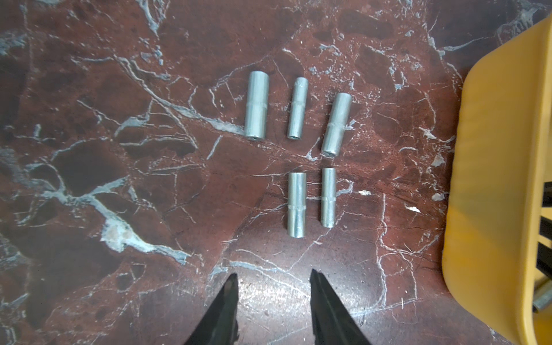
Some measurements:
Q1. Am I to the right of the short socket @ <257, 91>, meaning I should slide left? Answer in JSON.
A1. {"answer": true}

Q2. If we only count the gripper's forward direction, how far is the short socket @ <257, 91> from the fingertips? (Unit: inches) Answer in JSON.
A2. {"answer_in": 3.8}

